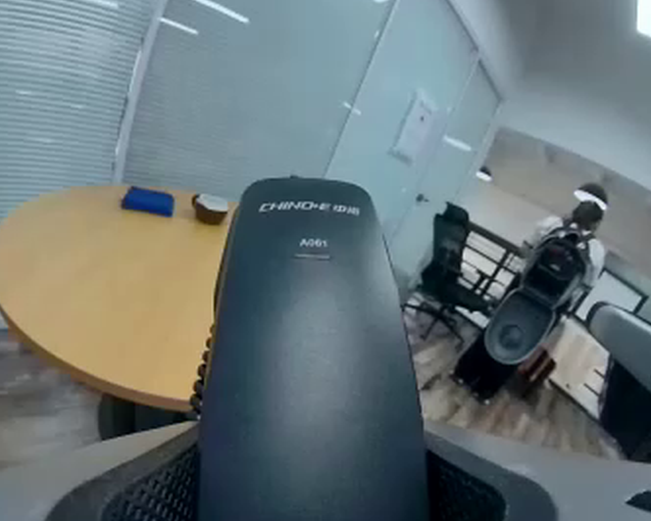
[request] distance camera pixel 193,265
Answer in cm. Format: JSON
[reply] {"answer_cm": 59.7}
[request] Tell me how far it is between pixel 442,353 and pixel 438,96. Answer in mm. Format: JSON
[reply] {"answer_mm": 1958}
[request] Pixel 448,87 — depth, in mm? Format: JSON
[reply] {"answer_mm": 1957}
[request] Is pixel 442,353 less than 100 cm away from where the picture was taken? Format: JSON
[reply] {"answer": false}
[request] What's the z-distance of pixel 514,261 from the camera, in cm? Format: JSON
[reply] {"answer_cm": 292.5}
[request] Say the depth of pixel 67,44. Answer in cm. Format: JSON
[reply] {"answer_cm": 62.1}
